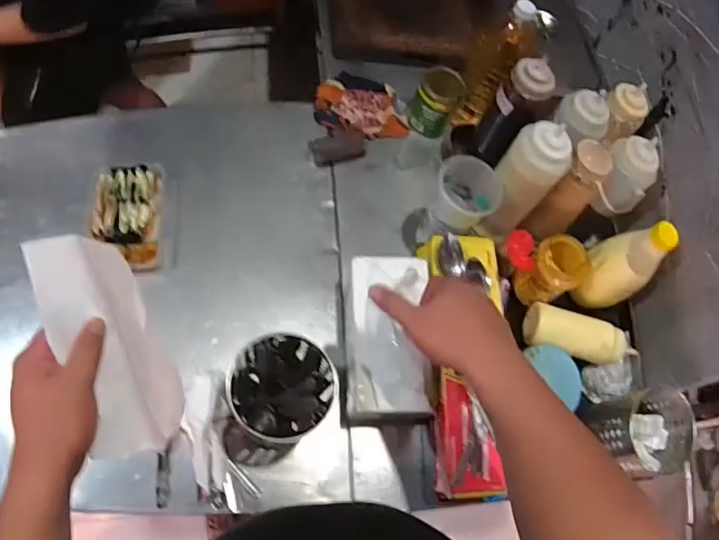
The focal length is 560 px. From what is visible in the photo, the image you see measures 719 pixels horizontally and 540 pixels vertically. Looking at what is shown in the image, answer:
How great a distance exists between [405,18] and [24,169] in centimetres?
67.8

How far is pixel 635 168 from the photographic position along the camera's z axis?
677 millimetres

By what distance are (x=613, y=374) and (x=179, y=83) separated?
1.427 m

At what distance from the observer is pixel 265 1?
4.844 feet

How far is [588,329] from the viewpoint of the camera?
2.512ft

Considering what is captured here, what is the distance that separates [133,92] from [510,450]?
3.534ft

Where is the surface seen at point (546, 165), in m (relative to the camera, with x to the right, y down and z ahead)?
(0.243, -0.143, 0.692)

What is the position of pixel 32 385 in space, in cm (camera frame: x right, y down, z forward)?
(-25.6, 8.2, 37.7)

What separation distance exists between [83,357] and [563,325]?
0.634m

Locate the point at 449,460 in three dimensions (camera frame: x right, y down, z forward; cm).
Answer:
(11.5, 23.1, 65.5)

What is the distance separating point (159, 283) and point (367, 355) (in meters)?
0.324

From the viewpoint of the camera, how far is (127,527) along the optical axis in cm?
120.3

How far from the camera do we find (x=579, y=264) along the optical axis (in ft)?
2.445

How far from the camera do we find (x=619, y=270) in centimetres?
72.1

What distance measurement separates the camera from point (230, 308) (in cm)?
78.0

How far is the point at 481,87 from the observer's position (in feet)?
2.704

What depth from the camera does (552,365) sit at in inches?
27.43
